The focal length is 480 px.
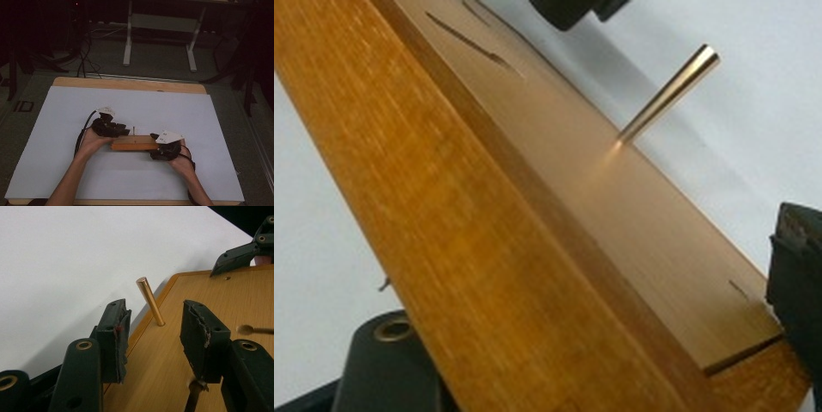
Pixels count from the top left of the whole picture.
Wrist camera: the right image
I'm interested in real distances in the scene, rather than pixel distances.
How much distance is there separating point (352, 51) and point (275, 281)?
10.2 centimetres

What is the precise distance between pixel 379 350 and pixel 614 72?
18.3cm

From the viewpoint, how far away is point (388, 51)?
0.240 ft

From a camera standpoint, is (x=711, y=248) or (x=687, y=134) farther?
(x=687, y=134)

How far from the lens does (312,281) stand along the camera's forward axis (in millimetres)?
153

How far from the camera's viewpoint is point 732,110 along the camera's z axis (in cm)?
21.2

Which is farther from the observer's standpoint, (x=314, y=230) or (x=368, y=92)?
(x=314, y=230)

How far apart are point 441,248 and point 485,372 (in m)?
0.02

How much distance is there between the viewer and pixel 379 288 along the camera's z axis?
15.3cm

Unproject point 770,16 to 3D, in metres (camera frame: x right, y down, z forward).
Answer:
(0.129, -0.110, 0.269)

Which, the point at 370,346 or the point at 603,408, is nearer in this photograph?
the point at 603,408

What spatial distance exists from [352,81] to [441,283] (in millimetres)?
35

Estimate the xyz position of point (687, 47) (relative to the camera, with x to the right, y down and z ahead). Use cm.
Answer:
(7.2, -8.1, 24.2)

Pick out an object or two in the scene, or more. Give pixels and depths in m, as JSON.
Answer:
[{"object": "wooden block", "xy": [505, 277], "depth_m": 0.057}]

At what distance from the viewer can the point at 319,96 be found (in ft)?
0.27

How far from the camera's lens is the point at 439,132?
6.5cm

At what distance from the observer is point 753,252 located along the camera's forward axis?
0.532 feet

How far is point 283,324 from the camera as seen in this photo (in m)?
0.14
